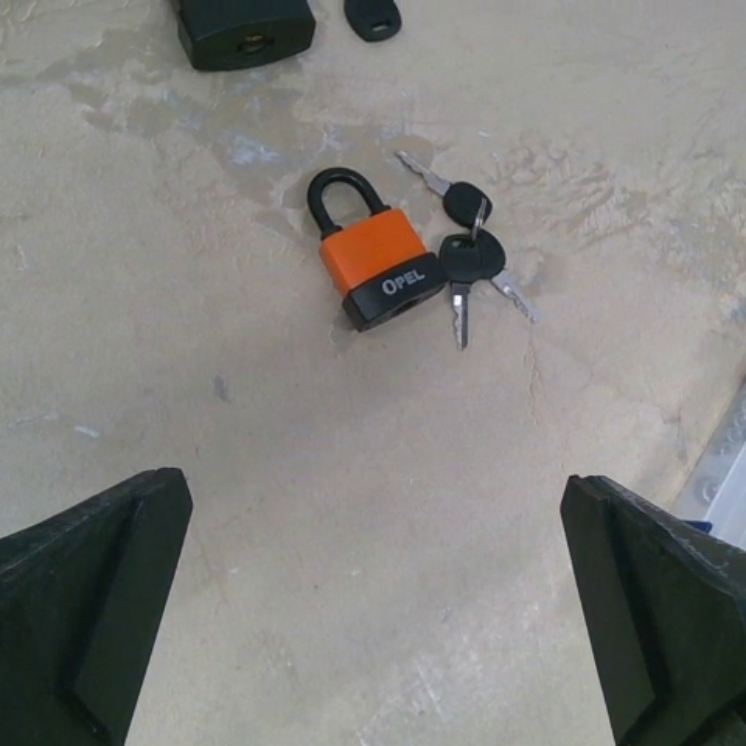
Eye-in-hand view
[request] what's the side-to-side gap from the fingers to the black shackle
(in cm) Positive means left.
[reply] 2.5
[request] How much farther forward along the gripper's pointing direction is the black shackle than the fingertips in cm?
[reply] 19.0
[request] On which side, left or right, of the fingers is the key located at (460, 195)?
[reply] right
[request] Are the gripper fingertips closer than 9 cm to the padlock located at (387, 275)?
[reply] no
[request] What forward distance along the tool axis separates the fingertips from the key located at (460, 195) in cm?
[reply] 20.4
